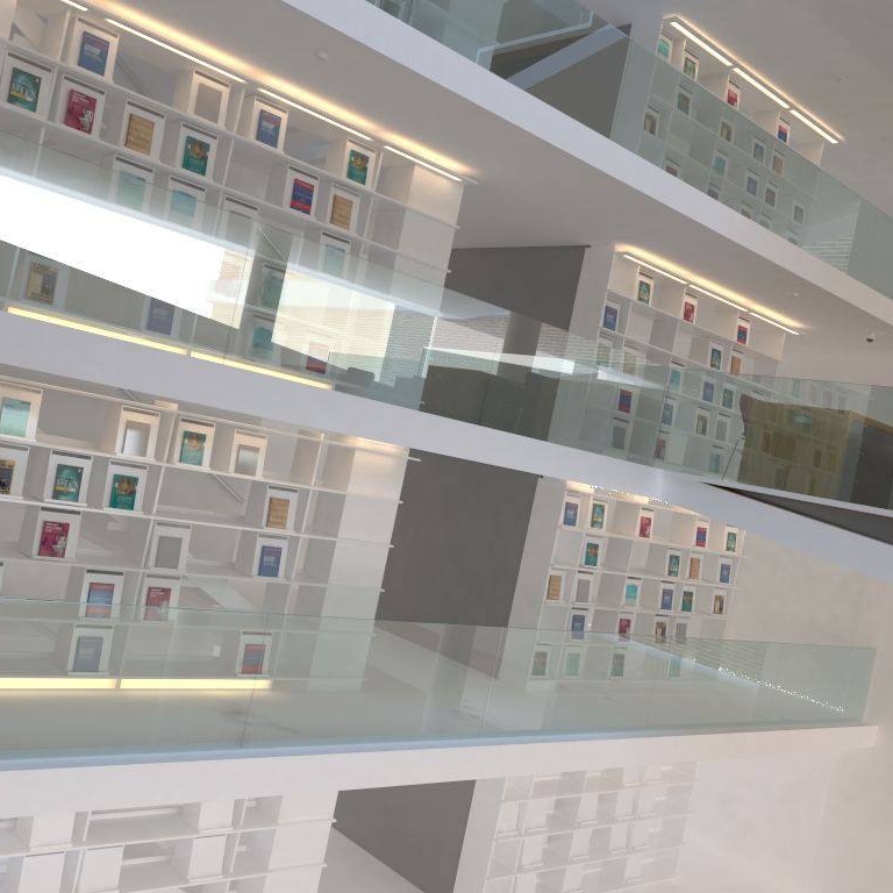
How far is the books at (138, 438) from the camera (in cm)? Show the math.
Edge pixels: (138, 421), (134, 455)
Real size: about 20.7 cm
Apparent size = sqrt((138 - 134)^2 + (455 - 421)^2) = 34 px
Focal length: about 1030 px
Depth = focal length * real size / apparent size = 1030 * 20.7 / 34 = 627.1 cm
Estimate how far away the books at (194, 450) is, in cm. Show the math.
Edge pixels: (195, 432), (190, 464)
Real size: about 20.2 cm
Apparent size = sqrt((195 - 190)^2 + (464 - 432)^2) = 32 px
Depth = focal length * real size / apparent size = 1030 * 20.2 / 32 = 650.2 cm
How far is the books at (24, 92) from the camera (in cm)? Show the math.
Edge pixels: (27, 72), (21, 107)
Real size: about 19.1 cm
Apparent size = sqrt((27 - 21)^2 + (107 - 72)^2) = 36 px
Depth = focal length * real size / apparent size = 1030 * 19.1 / 36 = 546.5 cm
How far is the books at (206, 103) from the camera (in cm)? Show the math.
Edge pixels: (210, 86), (205, 119)
Real size: about 20.0 cm
Apparent size = sqrt((210 - 205)^2 + (119 - 86)^2) = 33 px
Depth = focal length * real size / apparent size = 1030 * 20.0 / 33 = 624.2 cm
